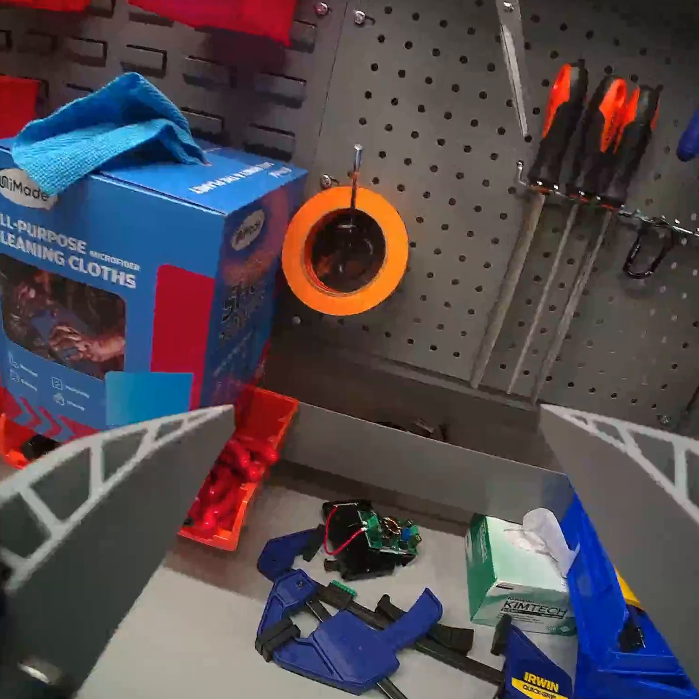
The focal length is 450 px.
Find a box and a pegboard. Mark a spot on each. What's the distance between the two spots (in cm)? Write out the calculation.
Box: at (517, 580), depth ≈ 42.9 cm
Pegboard: at (410, 85), depth ≈ 40.7 cm
Offset across the image ≈ 49.7 cm
Depth offset = 42.9 - 40.7 = 2.2 cm
Distance = sqrt(offset across the image^2 + depth offset^2) = sqrt(49.7^2 + 2.2^2) = 49.7 cm
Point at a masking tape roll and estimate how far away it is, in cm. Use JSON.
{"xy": [327, 203], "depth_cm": 40.8}
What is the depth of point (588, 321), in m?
0.453
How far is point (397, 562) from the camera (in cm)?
49.3
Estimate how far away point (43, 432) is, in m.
0.341
